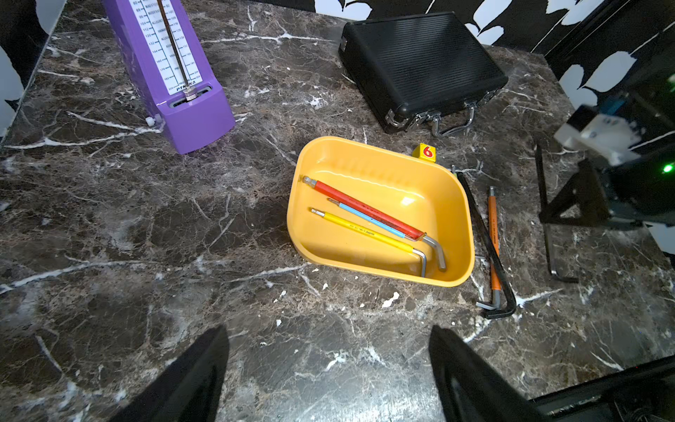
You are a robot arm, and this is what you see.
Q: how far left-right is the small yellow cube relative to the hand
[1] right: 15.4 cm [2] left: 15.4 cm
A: [1] right: 15.4 cm
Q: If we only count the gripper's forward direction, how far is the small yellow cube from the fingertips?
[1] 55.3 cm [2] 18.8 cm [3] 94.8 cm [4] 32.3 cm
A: [4] 32.3 cm
